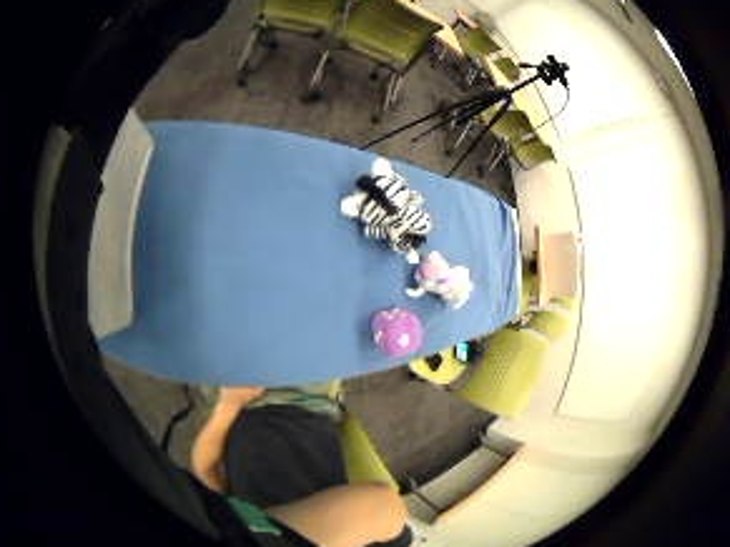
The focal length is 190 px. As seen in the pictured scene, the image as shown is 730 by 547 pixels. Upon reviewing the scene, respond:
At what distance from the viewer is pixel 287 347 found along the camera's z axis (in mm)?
294

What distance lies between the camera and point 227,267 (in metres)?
0.250

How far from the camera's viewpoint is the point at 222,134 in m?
0.225

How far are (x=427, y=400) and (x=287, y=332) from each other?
1.685 meters

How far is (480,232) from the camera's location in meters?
0.534

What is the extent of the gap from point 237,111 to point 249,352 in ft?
4.375

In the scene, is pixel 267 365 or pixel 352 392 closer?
pixel 267 365

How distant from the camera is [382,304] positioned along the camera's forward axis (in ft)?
1.252

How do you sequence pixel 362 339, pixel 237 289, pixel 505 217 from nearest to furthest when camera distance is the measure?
pixel 237 289 → pixel 362 339 → pixel 505 217

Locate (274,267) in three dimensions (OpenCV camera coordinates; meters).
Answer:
(-0.143, -0.008, 0.285)

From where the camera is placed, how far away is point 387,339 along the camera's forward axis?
1.023ft

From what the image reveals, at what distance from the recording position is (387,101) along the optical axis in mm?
990

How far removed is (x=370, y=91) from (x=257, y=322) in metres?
1.711

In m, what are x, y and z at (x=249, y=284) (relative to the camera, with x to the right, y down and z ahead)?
(-0.178, 0.020, 0.267)

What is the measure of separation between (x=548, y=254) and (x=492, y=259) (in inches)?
34.79

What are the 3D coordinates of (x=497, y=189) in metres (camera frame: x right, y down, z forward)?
(1.546, -0.963, 1.762)

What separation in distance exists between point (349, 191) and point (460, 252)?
34.7 centimetres

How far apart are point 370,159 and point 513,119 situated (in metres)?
1.722

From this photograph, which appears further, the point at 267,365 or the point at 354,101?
the point at 354,101

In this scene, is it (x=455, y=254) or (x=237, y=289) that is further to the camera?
(x=455, y=254)

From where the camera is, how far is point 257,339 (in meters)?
0.270

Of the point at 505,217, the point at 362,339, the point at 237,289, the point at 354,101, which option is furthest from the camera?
the point at 354,101

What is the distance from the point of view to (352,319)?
350mm
